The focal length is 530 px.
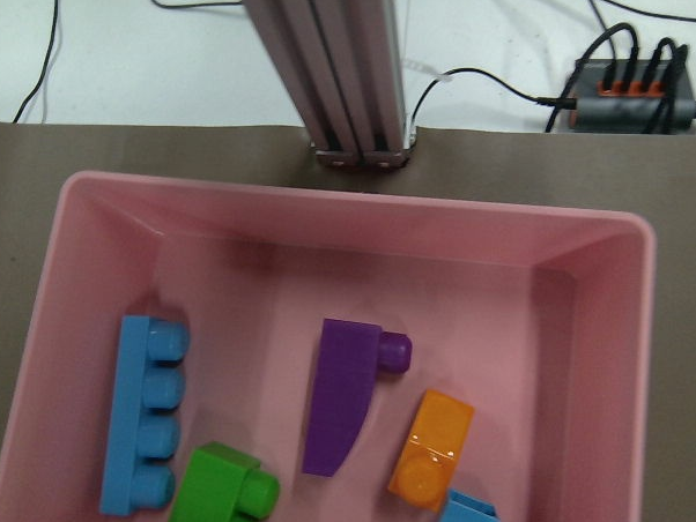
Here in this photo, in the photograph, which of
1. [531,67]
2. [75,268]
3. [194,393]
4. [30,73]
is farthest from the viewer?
[30,73]

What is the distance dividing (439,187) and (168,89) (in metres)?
0.34

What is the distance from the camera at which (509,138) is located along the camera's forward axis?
1.243ft

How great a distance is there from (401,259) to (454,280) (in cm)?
3.9

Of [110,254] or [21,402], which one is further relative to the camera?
[110,254]

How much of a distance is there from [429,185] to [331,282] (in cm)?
9.8

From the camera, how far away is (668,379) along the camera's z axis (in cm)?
33.1

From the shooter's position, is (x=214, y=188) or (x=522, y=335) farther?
(x=522, y=335)

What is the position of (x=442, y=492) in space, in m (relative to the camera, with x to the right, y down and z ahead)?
(0.054, 0.133, 0.304)

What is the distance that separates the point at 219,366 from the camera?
381 millimetres

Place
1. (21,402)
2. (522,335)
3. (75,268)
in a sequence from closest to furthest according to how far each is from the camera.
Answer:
(21,402) < (75,268) < (522,335)

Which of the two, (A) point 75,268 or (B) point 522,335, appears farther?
(B) point 522,335

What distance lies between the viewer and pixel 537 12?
1.684ft

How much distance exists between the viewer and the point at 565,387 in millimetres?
339

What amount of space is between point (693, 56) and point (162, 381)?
525mm

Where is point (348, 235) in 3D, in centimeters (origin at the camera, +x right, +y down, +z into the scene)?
(0.0, -1.7, 34.8)

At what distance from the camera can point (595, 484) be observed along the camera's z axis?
278 mm

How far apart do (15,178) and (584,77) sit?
0.49 m

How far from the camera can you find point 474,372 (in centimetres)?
35.0

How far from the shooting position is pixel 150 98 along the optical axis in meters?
0.57

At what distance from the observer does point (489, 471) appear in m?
0.34

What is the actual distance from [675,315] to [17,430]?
397mm

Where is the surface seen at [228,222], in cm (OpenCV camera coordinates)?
(-8.0, -2.6, 35.8)
